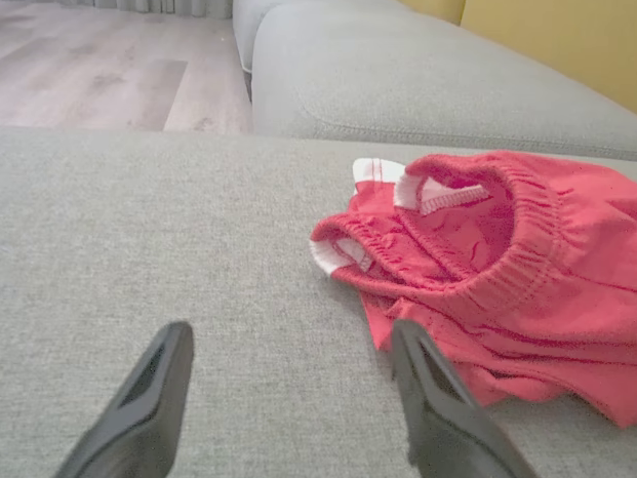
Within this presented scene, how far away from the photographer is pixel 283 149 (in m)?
0.390

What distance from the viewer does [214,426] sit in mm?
159

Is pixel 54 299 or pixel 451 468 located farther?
pixel 54 299

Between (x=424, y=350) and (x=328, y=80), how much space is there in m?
0.673

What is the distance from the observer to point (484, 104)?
0.688m

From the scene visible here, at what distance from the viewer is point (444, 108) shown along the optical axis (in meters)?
0.665

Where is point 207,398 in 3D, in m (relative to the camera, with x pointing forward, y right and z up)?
(0.167, -0.038, -0.055)

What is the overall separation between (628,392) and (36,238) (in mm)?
256

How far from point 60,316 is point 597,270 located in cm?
19.8

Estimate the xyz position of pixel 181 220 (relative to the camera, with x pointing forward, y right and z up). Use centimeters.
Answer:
(26.4, -7.3, 1.0)

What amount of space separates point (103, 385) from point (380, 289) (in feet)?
0.360

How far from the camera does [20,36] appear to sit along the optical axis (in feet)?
7.696

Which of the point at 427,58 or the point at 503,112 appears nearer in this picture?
the point at 503,112

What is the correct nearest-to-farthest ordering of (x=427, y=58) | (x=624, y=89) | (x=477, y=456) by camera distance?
(x=477, y=456)
(x=427, y=58)
(x=624, y=89)

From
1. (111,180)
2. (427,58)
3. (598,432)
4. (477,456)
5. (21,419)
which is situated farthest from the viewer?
(427,58)

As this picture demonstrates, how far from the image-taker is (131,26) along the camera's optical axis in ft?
9.344

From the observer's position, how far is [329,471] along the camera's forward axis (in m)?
0.151

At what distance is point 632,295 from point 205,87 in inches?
76.02

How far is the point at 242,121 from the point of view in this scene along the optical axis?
1.636 m

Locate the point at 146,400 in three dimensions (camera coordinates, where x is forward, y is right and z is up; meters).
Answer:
(0.077, -0.028, -0.026)

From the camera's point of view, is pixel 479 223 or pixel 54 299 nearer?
pixel 54 299

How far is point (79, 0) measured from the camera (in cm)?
328.8

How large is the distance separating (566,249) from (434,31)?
1087 mm
